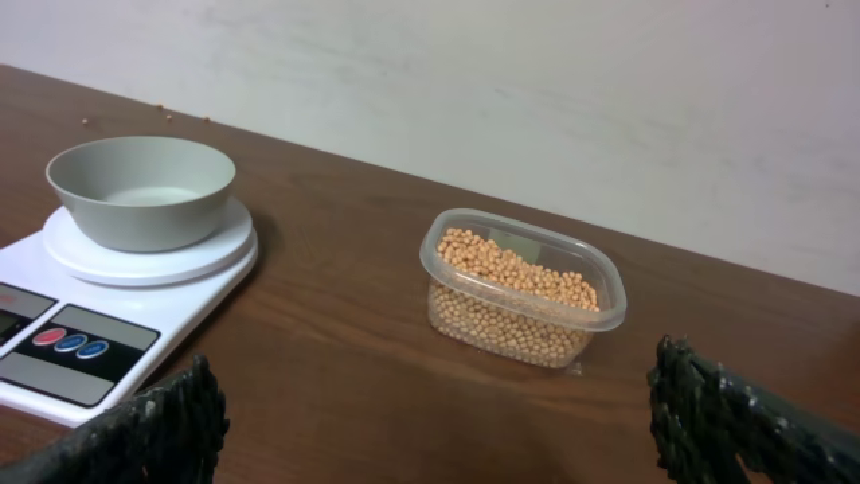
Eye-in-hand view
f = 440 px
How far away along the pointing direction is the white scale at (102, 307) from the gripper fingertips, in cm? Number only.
16.3

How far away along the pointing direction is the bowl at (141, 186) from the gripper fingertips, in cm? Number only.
27.6

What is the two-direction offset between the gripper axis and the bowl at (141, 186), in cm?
24.1 to the left, then 3.9 down

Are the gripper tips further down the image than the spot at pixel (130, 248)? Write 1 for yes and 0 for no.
1

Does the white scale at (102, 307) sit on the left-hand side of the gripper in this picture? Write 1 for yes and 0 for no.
1

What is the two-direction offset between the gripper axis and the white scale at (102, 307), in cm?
21.0 to the left, then 8.5 down

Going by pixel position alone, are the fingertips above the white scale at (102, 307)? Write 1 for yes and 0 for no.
0

